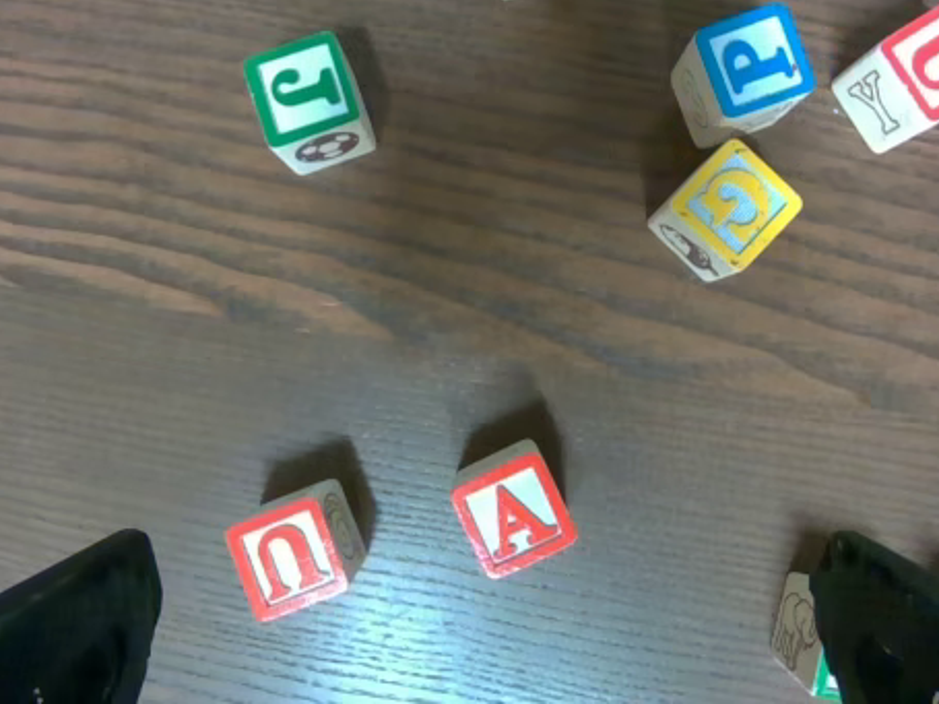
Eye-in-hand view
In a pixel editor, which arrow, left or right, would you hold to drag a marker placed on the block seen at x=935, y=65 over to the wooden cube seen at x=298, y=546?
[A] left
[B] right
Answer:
A
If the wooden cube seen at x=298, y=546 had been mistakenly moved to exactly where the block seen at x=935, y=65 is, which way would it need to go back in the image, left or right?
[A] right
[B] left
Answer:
B
